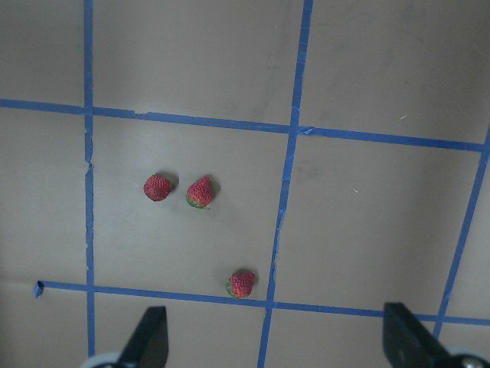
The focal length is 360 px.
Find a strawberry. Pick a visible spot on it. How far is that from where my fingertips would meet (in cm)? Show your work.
Where the fingertips would meet: at (273, 313), depth ~ 16.0 cm
Strawberry: at (157, 187), depth ~ 41.3 cm
Forward = object depth - fingertip depth = 41.3 - 16.0 = 25.3 cm
Right of the fingertips ~ -11.5 cm
Down from the fingertips ~ -5.5 cm
Distance = sqrt(forward**2 + right**2 + down**2) = sqrt(25.3**2 + (-11.5)**2 + (-5.5)**2) = 28.3 cm
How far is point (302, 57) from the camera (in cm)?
40.0
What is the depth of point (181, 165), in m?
0.435
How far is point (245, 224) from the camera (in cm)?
45.4
